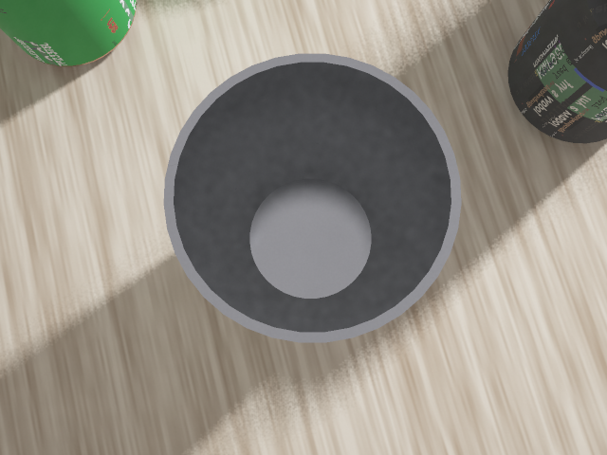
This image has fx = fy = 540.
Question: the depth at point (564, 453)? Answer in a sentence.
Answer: Looking through the camera, point (564, 453) is about 239 millimetres away.

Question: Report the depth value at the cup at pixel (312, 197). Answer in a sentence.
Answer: The scene depth at the cup at pixel (312, 197) is 255 millimetres.

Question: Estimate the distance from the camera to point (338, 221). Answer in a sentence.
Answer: From where the picture was taken, point (338, 221) is about 253 millimetres away.

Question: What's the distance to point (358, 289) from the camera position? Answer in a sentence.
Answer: Along the camera's viewing axis, point (358, 289) is 220 millimetres out.

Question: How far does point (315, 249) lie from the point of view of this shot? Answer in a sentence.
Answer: Measured from the camera, point (315, 249) is 251 millimetres away.

